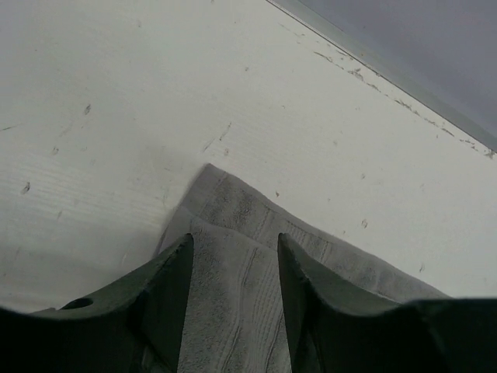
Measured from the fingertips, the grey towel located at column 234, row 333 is 4.5 inches away.
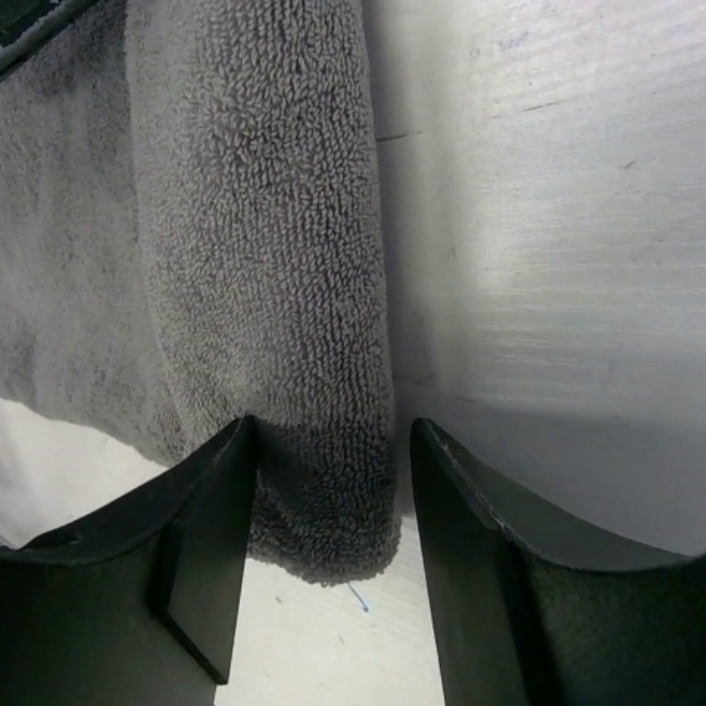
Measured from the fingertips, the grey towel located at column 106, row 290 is 4.5 inches away.
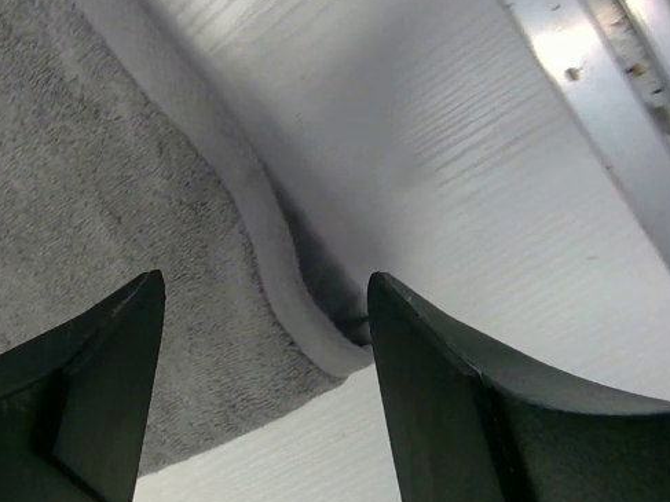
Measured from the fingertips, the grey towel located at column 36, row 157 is 3.7 inches away.
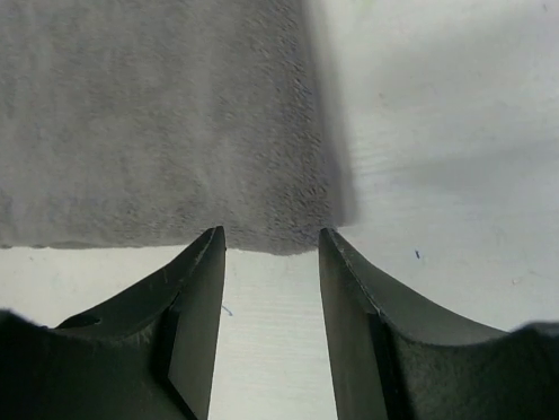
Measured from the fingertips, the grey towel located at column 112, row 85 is 6.0 inches away.
